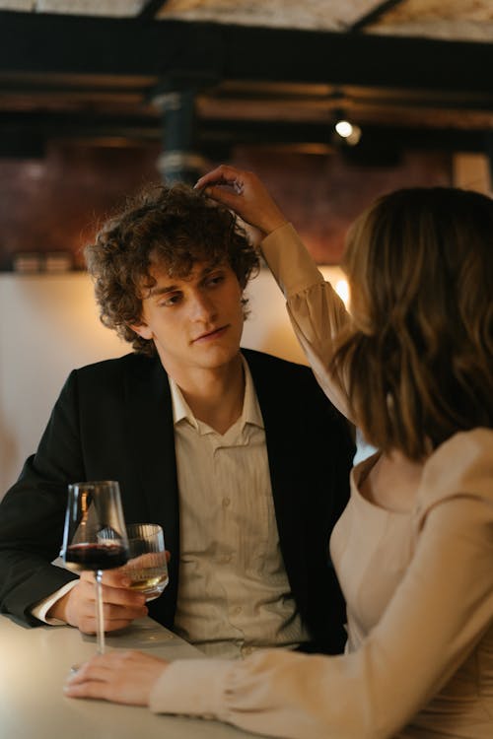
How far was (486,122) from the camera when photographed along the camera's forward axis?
9.23m

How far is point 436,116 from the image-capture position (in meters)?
9.00

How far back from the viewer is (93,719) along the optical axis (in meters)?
1.41

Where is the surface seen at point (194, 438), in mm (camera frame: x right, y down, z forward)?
(-120, 161, 2277)

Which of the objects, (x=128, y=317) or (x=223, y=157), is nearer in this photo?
(x=128, y=317)

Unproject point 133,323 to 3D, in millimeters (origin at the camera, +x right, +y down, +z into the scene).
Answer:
(-281, -114, 2447)

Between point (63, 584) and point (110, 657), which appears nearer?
point (110, 657)

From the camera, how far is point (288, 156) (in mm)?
9000

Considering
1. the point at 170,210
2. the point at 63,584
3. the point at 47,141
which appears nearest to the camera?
the point at 63,584

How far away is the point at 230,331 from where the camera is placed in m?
2.25

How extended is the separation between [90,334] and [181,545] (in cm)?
408

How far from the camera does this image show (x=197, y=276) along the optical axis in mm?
2293

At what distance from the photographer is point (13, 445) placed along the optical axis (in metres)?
6.14

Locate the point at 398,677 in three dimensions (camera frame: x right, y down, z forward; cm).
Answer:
(19, 39, 123)

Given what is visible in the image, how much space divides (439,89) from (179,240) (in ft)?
15.4

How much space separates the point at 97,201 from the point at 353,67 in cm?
297

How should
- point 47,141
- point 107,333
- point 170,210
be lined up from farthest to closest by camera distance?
1. point 47,141
2. point 107,333
3. point 170,210

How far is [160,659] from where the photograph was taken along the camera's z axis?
4.78 feet

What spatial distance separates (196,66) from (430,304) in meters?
4.93

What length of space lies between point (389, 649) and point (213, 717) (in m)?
0.29

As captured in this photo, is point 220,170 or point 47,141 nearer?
point 220,170

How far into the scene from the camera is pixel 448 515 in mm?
1242

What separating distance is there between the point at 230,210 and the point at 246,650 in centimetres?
111
